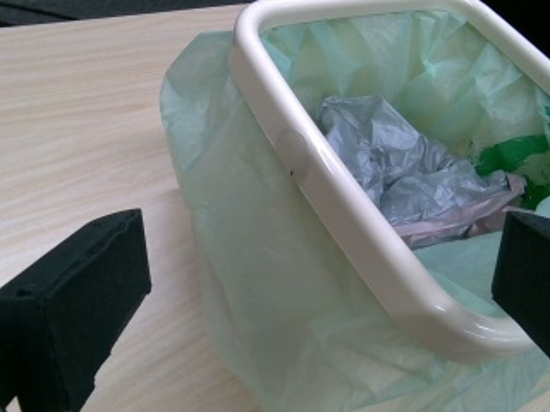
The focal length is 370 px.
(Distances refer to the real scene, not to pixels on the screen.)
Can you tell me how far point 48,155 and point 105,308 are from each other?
0.226 m

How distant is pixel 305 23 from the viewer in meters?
0.170

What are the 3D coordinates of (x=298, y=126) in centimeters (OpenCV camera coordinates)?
(0.8, -2.7, 12.6)

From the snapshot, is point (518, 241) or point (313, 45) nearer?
point (518, 241)

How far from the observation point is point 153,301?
224 mm

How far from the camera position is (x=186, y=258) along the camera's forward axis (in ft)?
0.799

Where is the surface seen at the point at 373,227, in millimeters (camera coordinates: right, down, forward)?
(30, 6, 111)

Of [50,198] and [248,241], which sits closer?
[248,241]

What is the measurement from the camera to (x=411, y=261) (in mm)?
107

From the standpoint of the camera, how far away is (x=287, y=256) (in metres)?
0.144

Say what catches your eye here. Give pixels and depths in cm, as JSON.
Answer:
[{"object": "thin crinkly green bag", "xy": [267, 258], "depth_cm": 15.2}]

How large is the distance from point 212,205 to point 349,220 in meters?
0.075

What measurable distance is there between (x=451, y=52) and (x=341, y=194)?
0.151m

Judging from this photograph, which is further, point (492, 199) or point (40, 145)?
point (40, 145)

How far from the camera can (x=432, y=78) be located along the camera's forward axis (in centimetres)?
21.8

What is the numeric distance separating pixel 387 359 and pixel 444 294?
0.031 meters

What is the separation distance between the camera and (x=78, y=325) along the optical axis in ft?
0.222

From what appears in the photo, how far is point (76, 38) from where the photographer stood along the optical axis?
32.4cm
